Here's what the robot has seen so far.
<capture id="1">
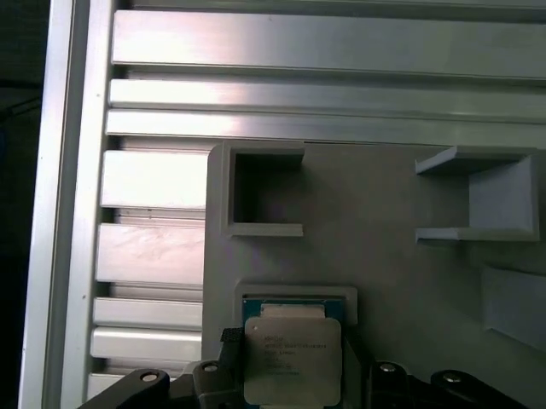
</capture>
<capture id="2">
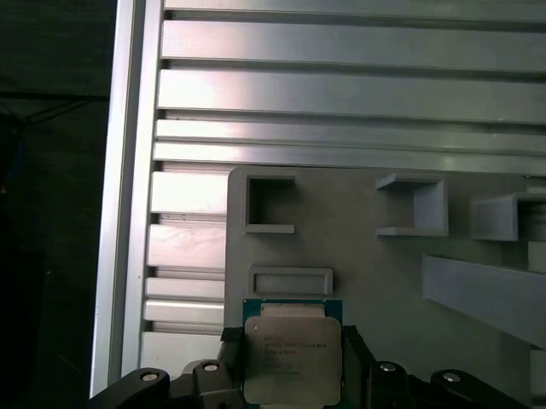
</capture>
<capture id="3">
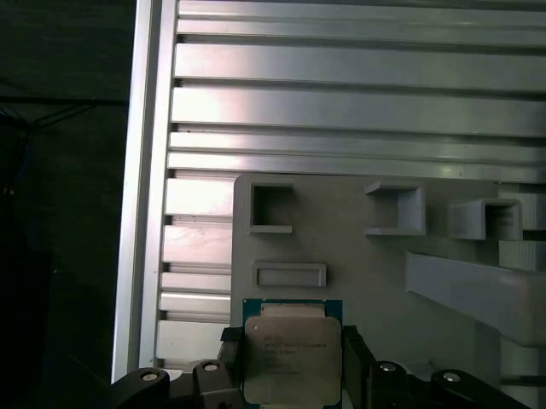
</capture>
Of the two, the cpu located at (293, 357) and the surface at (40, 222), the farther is the surface at (40, 222).
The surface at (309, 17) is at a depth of 29.3 cm.
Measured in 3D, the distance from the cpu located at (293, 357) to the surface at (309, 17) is 27.5 cm.
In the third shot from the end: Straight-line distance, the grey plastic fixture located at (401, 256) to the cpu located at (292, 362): 7.5 cm.
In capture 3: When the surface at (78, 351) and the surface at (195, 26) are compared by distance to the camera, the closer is the surface at (195, 26).
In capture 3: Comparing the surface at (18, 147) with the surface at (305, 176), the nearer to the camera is the surface at (305, 176).
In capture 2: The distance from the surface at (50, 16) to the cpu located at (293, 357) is 147.5 cm.
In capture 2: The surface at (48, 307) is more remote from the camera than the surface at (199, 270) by 82.8 cm.
